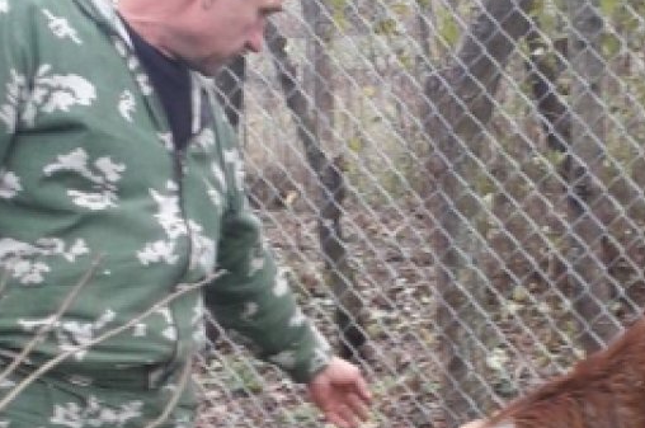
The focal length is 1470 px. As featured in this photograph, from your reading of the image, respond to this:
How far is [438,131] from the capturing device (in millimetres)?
5334

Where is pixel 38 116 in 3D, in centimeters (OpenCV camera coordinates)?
(-65, -22, 343)

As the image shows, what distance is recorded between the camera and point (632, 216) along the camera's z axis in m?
5.12

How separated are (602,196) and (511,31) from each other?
65 centimetres

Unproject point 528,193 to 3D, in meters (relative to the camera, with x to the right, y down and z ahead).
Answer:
(0.75, -0.07, 5.30)

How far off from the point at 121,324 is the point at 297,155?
3.34 meters

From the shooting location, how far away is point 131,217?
3.48m

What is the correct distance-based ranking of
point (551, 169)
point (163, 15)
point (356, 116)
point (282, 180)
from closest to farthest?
point (163, 15)
point (551, 169)
point (356, 116)
point (282, 180)

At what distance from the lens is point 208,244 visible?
3.69 meters

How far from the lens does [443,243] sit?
538 cm

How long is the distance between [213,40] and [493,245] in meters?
2.15

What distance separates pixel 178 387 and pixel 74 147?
61 cm

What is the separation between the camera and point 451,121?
5.26 meters

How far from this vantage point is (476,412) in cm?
545

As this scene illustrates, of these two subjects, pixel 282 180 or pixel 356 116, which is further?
pixel 282 180

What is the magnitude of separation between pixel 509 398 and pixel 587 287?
2.59ft

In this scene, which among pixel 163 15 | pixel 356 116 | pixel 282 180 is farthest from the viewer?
pixel 282 180

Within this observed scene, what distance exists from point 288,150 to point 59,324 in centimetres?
341

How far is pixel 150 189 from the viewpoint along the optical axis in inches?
139

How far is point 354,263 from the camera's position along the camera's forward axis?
6.46 metres

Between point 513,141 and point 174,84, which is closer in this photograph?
point 174,84

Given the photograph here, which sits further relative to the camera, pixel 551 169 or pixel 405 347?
pixel 405 347

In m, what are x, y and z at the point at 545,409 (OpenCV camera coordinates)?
(0.72, 0.63, 4.70)
